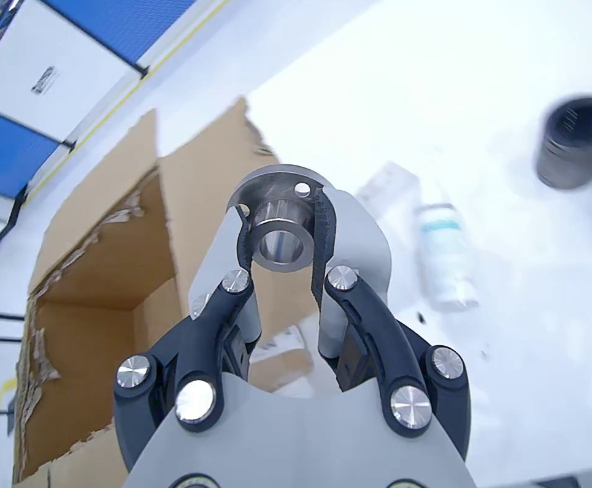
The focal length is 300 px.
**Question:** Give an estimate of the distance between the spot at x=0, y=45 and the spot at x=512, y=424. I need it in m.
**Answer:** 3.86 m

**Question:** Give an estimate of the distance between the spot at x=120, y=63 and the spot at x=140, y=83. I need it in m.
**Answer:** 0.24 m

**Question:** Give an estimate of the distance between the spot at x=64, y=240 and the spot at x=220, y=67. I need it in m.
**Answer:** 1.98 m

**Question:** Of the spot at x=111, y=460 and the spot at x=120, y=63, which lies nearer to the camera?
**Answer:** the spot at x=111, y=460

